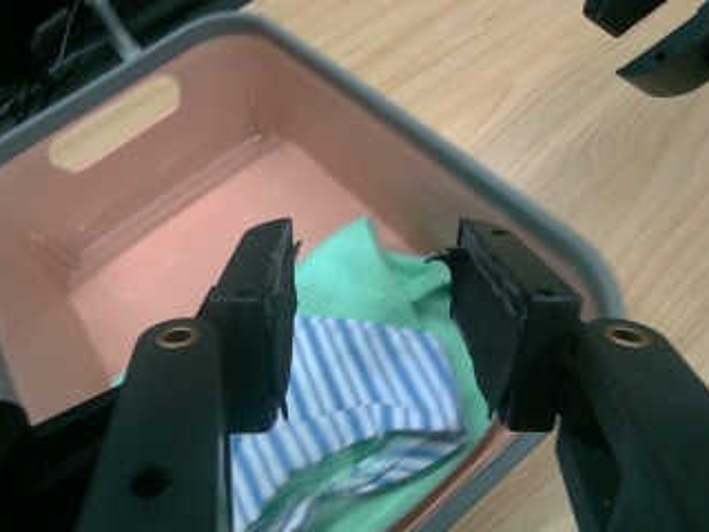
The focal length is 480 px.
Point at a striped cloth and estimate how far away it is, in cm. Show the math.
Location: (371, 382)
Endpoints: (347, 320), (347, 495)
Apparent size = 495 - 320 = 175 px
Actual size ≈ 7.5 cm
Depth = focal length * actual size / apparent size = 480 * 7.5 / 175 = 20.6 cm
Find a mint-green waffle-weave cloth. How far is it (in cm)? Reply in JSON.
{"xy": [366, 282], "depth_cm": 23.5}
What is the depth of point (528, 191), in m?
0.282
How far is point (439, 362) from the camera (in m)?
0.216
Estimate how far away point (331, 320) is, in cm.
23.0
